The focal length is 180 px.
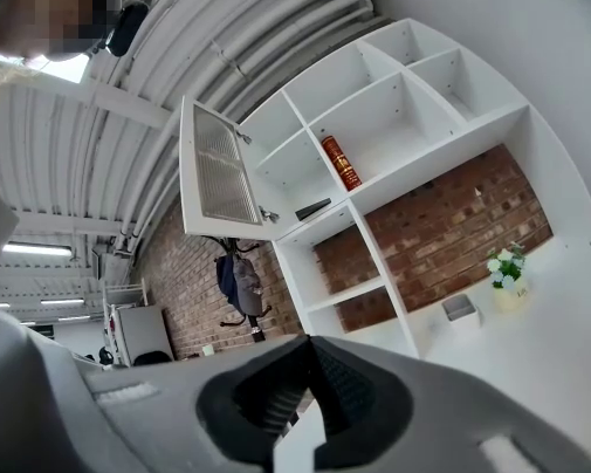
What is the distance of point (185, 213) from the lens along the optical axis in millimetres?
391

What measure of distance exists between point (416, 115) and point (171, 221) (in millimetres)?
2422

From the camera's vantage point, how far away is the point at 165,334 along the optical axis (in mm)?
1740

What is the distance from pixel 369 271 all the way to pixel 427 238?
0.29 meters

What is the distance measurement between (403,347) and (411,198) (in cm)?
59.2

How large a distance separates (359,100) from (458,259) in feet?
2.38

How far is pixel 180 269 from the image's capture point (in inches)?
66.23

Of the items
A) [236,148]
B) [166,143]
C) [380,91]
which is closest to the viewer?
[380,91]

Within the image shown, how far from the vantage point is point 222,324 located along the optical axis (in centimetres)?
71.1

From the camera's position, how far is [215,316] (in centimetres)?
130.1

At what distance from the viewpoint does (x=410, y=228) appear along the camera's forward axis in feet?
2.19

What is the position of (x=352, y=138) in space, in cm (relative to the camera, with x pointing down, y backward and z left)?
(-44.3, -72.6, -25.1)

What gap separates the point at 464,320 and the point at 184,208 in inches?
31.82

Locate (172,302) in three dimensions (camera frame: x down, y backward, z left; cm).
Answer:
(74.9, -177.9, 145.4)

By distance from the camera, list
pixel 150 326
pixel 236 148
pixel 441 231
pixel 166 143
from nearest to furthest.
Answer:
pixel 441 231, pixel 236 148, pixel 166 143, pixel 150 326

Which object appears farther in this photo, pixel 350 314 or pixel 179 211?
pixel 179 211

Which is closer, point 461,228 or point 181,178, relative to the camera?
point 181,178

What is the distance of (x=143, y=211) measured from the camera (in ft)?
6.04

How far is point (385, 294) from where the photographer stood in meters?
0.69

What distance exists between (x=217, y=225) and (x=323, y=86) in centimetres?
85.0

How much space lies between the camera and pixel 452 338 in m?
0.36

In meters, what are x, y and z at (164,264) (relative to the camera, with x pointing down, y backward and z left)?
(0.322, -1.961, 1.664)

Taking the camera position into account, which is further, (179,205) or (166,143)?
(179,205)
